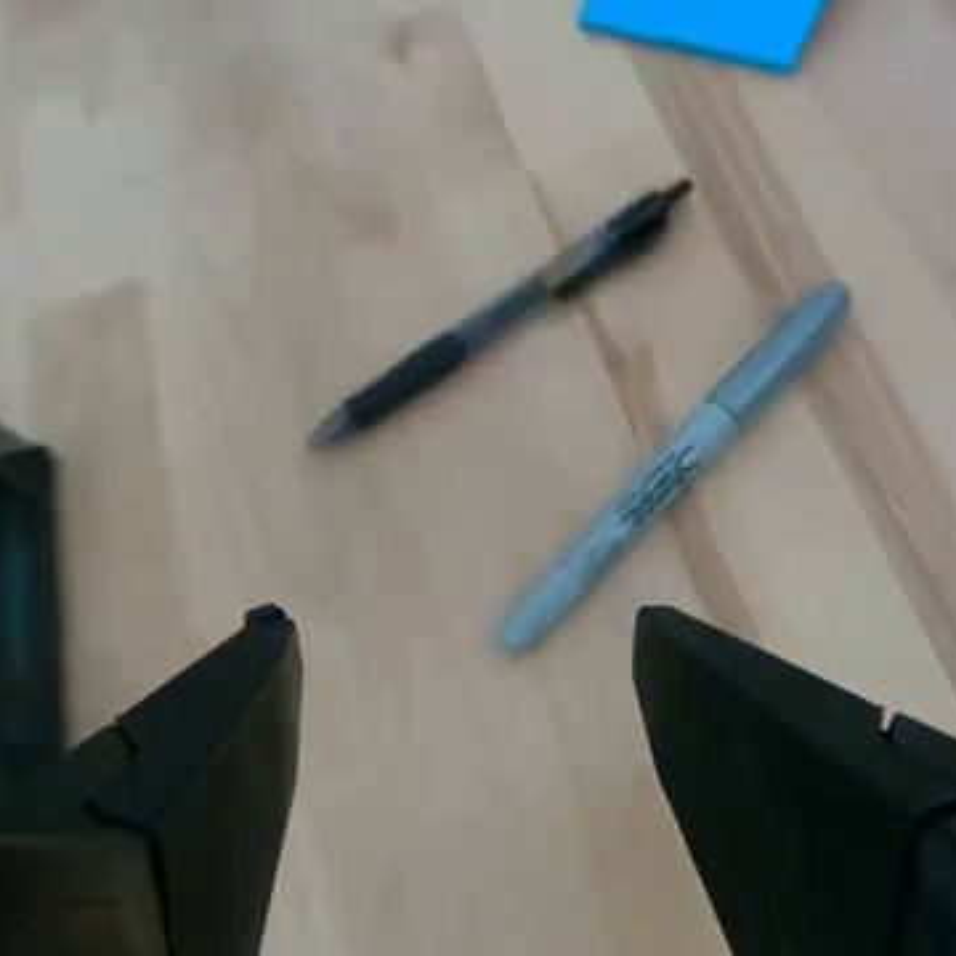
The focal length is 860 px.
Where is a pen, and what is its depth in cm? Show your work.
Pixel: (797, 341)
Endpoints: (501, 648), (845, 289)
Size in pixels = sqrt((845 - 501)^2 + (648 - 289)^2) = 497 px
Physical size: about 14.0 cm
Distance = focal length * physical size / size in pixels = 860 * 14.0 / 497 = 24.2 cm
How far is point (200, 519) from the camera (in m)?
0.271
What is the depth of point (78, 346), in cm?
31.0
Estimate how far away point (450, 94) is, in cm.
31.2
